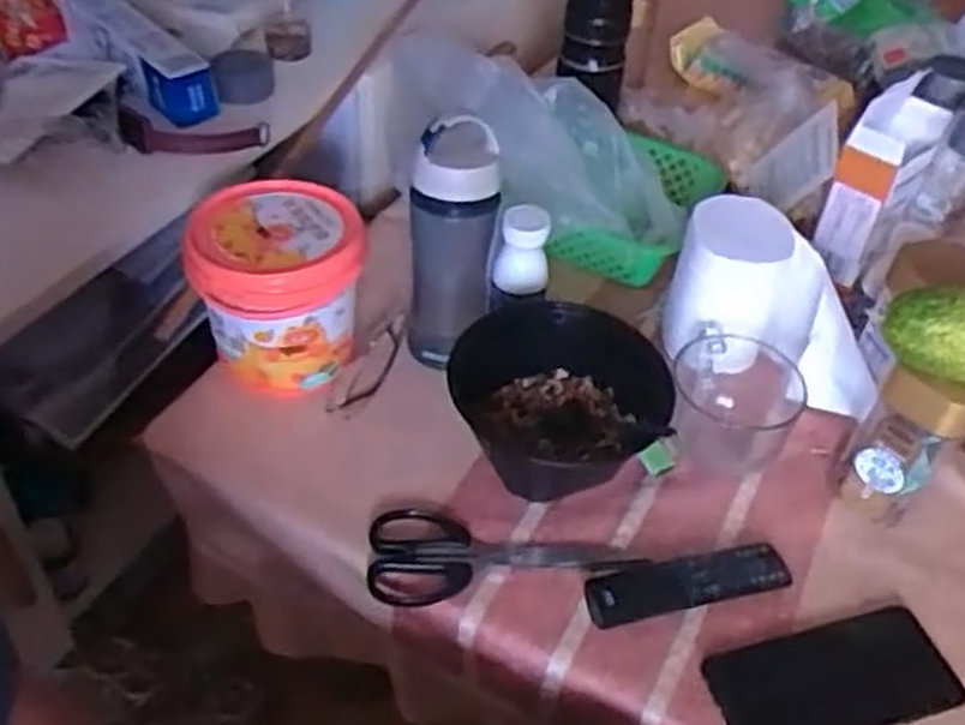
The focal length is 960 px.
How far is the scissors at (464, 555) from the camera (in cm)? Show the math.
Opposite edges: (370, 559), (648, 559)
Physical size parallel to the image plane ≈ 20.0 cm
Size in the image = 648 - 370 = 278 px
Depth = focal length × physical size / size in the image = 960 × 20.0 / 278 = 69.1 cm
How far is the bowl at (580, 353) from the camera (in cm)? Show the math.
Opposite edges: (503, 305), (610, 479)
Physical size parallel to the image plane ≈ 15.9 cm
Size in the image = √((610 - 503)² + (479 - 305)²) = 204 px
Depth = focal length × physical size / size in the image = 960 × 15.9 / 204 = 74.8 cm
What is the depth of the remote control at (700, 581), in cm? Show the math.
Opposite edges: (586, 606), (784, 561)
Physical size parallel to the image plane ≈ 14.2 cm
Size in the image = √((784 - 586)² + (606 - 561)²) = 203 px
Depth = focal length × physical size / size in the image = 960 × 14.2 / 203 = 67.2 cm
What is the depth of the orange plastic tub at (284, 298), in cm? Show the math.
Opposite edges: (274, 179), (273, 391)
Physical size parallel to the image plane ≈ 17.1 cm
Size in the image = √((274 - 273)² + (391 - 179)²) = 212 px
Depth = focal length × physical size / size in the image = 960 × 17.1 / 212 = 77.4 cm
